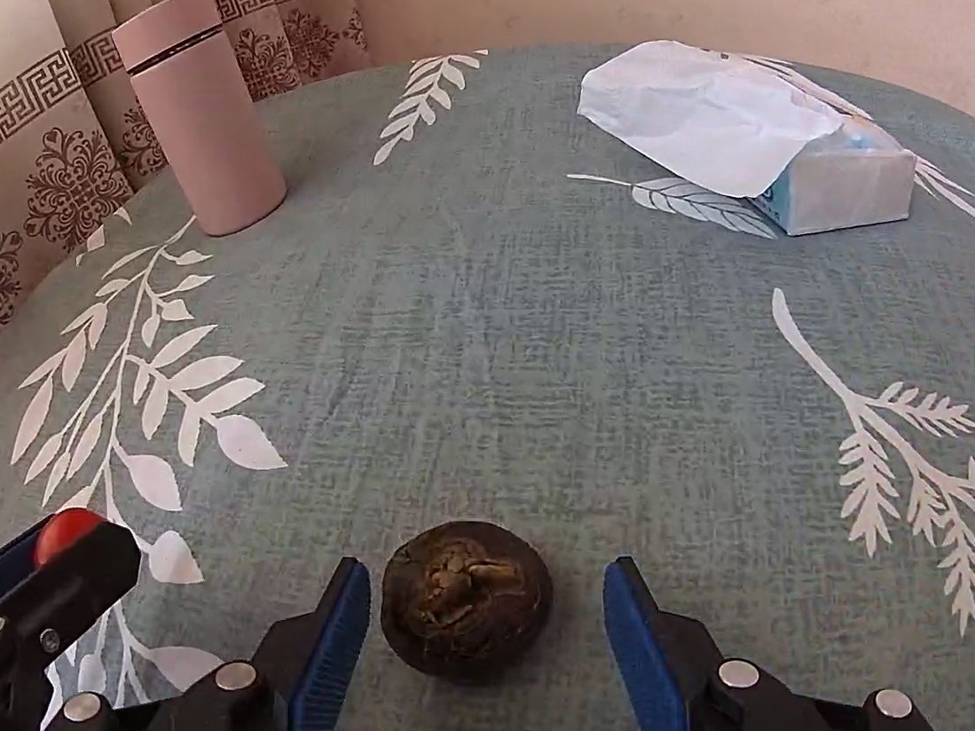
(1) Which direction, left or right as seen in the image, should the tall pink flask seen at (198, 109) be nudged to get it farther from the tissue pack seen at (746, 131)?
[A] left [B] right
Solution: A
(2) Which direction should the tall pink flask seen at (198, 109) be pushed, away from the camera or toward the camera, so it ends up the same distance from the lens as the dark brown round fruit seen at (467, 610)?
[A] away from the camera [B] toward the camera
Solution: B
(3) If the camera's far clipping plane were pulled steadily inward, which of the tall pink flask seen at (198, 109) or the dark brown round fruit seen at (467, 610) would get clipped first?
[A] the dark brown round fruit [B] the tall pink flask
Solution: B
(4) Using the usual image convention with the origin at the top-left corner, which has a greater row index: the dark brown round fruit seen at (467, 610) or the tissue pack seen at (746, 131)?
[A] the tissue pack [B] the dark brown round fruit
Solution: B
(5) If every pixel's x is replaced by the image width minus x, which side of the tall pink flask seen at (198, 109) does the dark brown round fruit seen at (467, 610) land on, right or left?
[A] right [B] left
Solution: B
